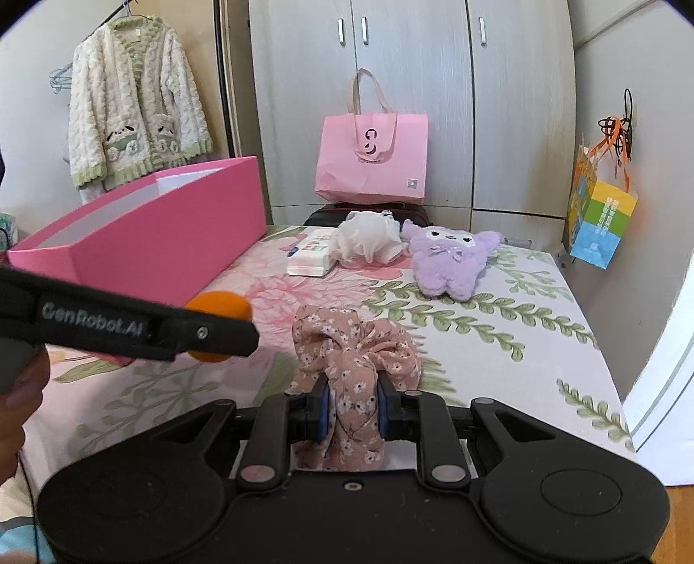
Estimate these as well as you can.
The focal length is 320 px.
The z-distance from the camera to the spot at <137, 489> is 4.4 cm.
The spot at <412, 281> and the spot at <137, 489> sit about 28.1 cm from each other.
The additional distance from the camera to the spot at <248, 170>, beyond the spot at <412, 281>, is 6.3 cm.
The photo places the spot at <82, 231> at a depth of 30.6 cm.
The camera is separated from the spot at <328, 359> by 13.9 cm.
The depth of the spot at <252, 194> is 38.3 cm.
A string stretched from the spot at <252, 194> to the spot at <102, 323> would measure 34.1 cm.
